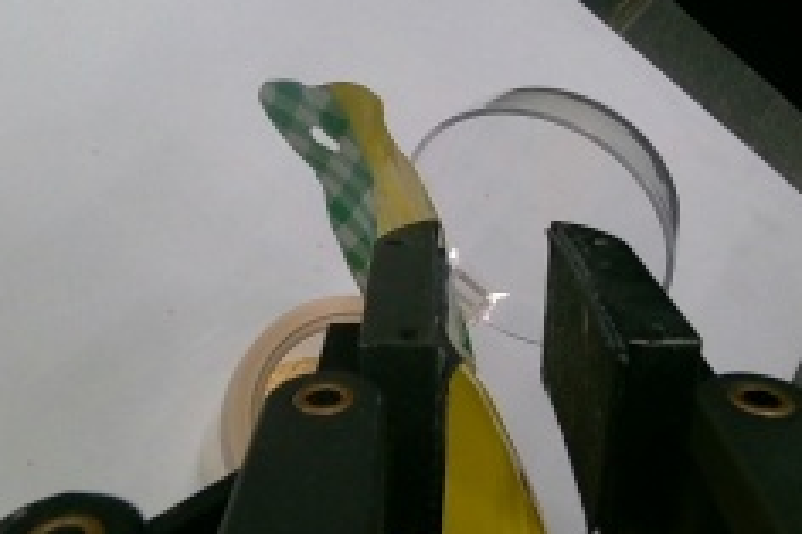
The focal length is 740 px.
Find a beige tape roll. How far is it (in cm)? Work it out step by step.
Location: (283, 352)
Edges: (221, 433), (334, 297)
Apparent size = sqrt((334 - 221)**2 + (433 - 297)**2) = 177 px
Physical size ~ 5.3 cm
Depth = focal length * physical size / apparent size = 740 * 5.3 / 177 = 22.2 cm
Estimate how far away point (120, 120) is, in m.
0.33
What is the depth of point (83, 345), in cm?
29.2
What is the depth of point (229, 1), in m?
0.38
